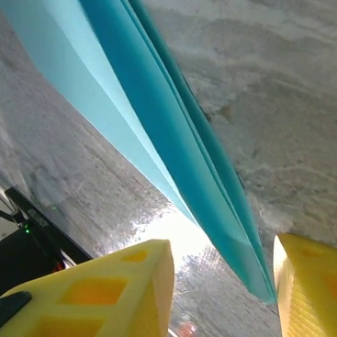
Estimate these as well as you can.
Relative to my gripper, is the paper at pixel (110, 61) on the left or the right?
left
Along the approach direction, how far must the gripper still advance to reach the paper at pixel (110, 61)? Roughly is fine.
around 3 centimeters
